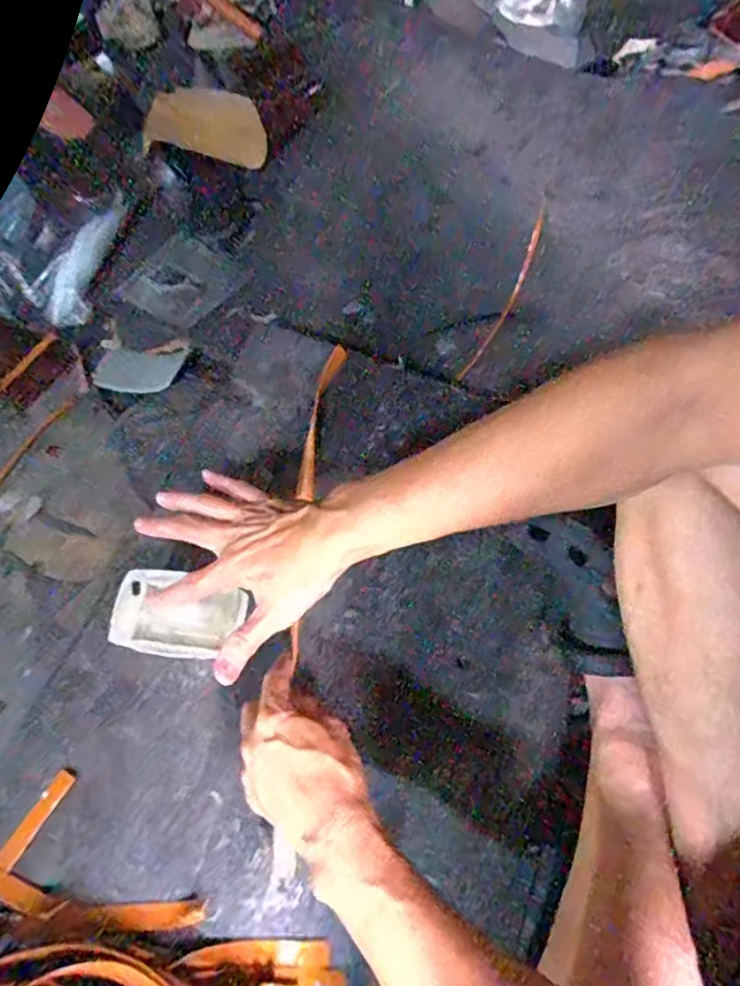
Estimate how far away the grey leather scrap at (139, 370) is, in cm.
66.7
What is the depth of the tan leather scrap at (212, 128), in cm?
71.9
